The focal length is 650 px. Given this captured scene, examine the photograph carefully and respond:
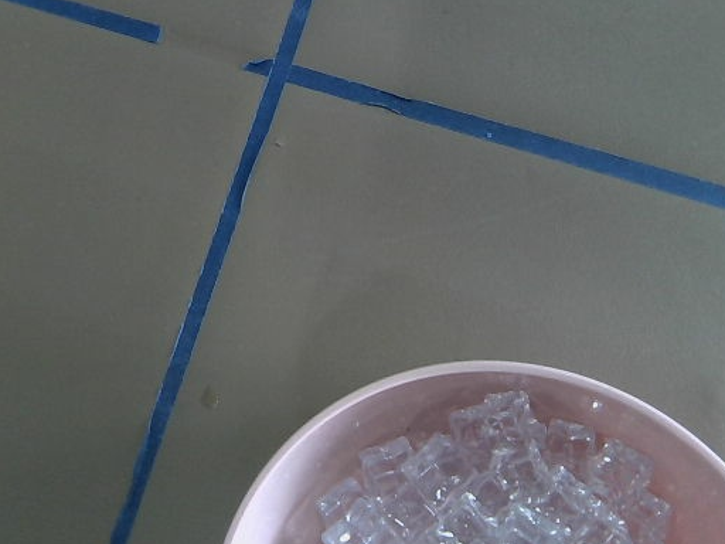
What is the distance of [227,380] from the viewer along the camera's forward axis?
13.46 inches

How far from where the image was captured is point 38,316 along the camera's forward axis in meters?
0.356

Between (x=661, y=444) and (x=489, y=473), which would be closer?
(x=661, y=444)

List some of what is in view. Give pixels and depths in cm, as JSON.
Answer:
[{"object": "ice", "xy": [493, 500], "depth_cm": 28.0}]

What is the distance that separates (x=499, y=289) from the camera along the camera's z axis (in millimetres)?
325

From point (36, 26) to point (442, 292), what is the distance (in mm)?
272

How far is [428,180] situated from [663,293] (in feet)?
0.404

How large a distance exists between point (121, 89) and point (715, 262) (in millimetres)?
315

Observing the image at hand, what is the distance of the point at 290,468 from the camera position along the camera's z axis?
254 mm

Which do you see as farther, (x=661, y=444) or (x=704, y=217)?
(x=704, y=217)

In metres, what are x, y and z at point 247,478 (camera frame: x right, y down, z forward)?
(-0.059, 0.106, 0.340)

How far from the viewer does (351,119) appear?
33.5cm

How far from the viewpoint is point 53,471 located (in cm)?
35.4

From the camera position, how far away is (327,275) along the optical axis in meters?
0.336

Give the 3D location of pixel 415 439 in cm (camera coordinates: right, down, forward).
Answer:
(2.3, 7.5, 29.6)

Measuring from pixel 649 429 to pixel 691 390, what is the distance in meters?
0.089

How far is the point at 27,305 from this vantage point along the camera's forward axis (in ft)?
1.173

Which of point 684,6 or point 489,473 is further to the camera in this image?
point 684,6
